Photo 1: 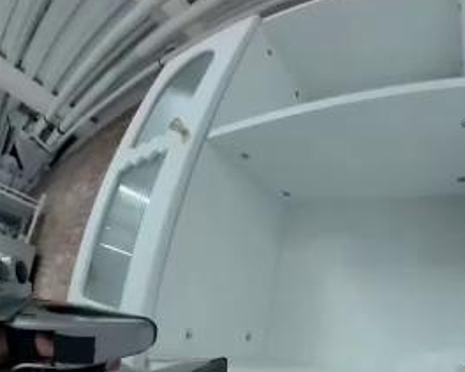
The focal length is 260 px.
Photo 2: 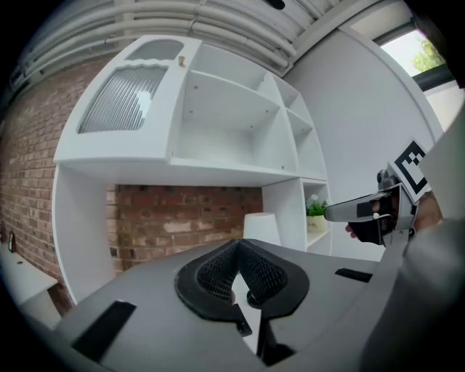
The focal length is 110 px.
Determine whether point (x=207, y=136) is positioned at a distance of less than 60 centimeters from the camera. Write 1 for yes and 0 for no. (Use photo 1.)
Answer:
1
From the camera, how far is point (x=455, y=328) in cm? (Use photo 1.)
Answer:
I'd estimate 24.7 centimeters.
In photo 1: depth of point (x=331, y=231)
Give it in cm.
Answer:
Approximately 46.4 centimeters.
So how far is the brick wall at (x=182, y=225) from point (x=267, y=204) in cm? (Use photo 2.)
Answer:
It's about 40.6 centimeters.
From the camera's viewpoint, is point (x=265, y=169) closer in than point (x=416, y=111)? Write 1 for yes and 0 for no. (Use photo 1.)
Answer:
0
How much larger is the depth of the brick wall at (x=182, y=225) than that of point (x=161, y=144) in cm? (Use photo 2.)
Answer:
That's about 27.0 centimeters.
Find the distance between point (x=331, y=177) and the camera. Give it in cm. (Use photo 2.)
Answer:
It's about 72.1 centimeters away.
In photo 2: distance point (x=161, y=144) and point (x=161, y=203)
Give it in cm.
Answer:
Close to 34.4 centimeters.
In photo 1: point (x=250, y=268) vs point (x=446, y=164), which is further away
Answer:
Point (x=250, y=268) lies farther out.
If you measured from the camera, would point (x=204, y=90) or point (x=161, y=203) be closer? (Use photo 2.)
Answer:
Point (x=204, y=90), I think.
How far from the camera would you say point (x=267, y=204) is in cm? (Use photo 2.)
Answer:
It's 51.6 centimeters away.
